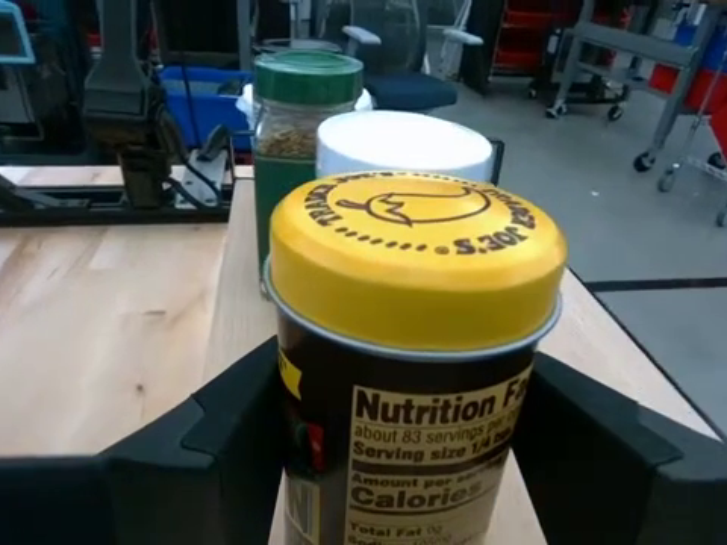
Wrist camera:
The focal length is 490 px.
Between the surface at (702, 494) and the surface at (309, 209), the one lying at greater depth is the surface at (309, 209).
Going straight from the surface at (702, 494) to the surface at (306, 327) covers 5 cm.
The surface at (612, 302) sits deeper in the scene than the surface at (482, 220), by 182 cm.
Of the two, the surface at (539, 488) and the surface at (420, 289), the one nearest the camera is the surface at (420, 289).
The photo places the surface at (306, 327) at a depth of 7 cm.
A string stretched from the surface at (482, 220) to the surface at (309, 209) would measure 3 cm.
